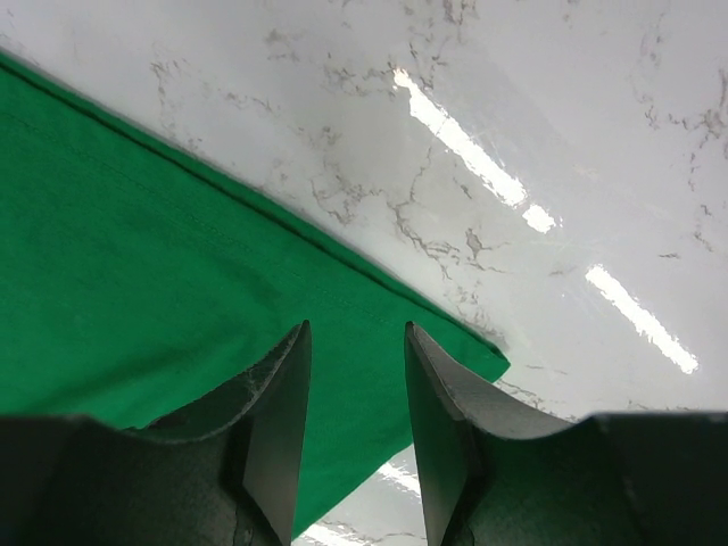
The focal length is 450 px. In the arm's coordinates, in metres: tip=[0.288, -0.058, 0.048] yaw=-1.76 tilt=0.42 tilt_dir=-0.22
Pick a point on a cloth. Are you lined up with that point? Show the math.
Cloth: at (155, 275)
Going straight down, the gripper lands at: (355, 286)
Offset right in the picture ≈ -0.080 m
Offset up in the picture ≈ 0.006 m
Picture right, in the arm's axes = (cos(yaw), sin(yaw)) = (cos(-1.76), sin(-1.76)) = (-0.188, -0.982)
Picture up, in the arm's axes = (-sin(yaw), cos(yaw)) = (0.982, -0.188)
Move = offset right × picture right + offset up × picture up = -0.080 × (-0.188, -0.982) + 0.006 × (0.982, -0.188) = (0.021, 0.077) m
Target = tip + move = (0.288, -0.058) + (0.021, 0.077) = (0.309, 0.019) m
Distance to move = √(0.021² + 0.077²) = 0.080 m
Lined up (within 0.02 m)? 0.080 ≥ 0.02, so no
